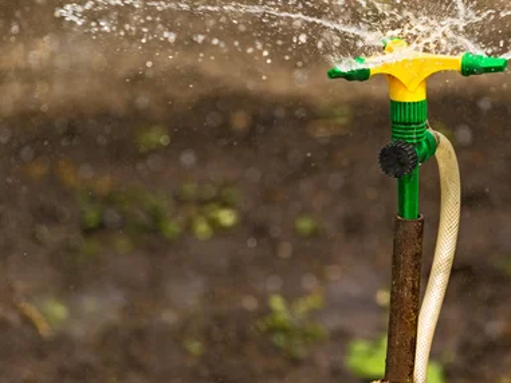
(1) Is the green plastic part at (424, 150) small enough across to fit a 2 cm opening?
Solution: no
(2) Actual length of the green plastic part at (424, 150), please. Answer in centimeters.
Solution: approx. 11 cm
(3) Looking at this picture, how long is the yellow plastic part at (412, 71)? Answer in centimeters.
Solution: approx. 8 cm
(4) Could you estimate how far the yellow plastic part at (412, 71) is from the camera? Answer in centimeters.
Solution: approx. 128 cm
